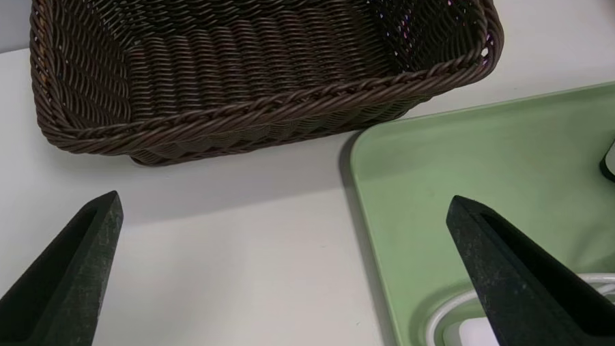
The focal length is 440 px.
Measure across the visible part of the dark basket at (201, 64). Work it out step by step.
Real size ≈ 29.2 cm
Edges: (32, 68), (493, 68)
Size in the image = 493 − 32 = 461 px
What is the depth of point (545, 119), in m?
0.35
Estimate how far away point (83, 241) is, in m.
0.10
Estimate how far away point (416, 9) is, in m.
0.34
